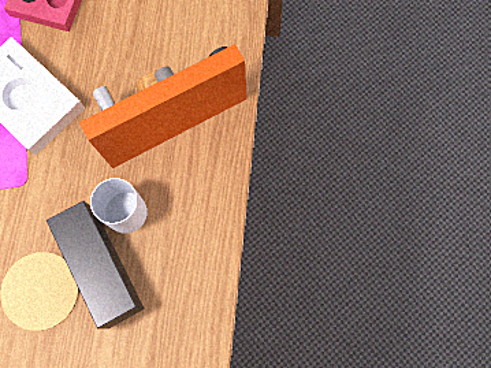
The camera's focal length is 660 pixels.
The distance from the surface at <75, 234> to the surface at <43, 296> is 0.09 m.
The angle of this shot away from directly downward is 13 deg.
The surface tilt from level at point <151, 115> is 89 deg.
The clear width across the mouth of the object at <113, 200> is 0.05 m.
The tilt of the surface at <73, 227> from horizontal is 0 deg.
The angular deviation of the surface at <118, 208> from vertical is 90 deg.
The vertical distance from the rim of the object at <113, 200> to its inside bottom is 0.07 m.
